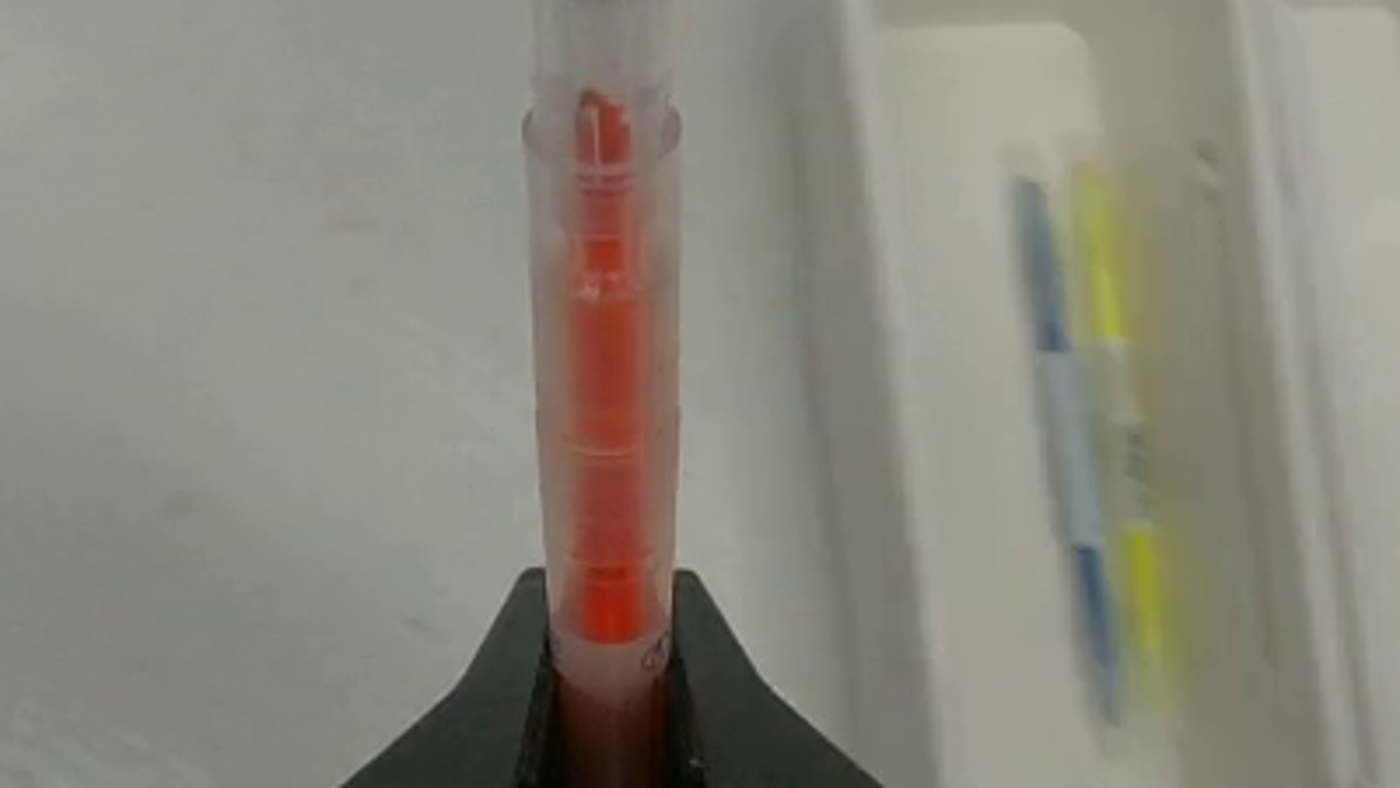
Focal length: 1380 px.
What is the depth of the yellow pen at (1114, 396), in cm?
35.1
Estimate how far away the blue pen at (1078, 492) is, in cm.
35.1
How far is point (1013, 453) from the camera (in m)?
0.35
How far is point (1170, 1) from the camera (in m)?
0.32
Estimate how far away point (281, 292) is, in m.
0.32
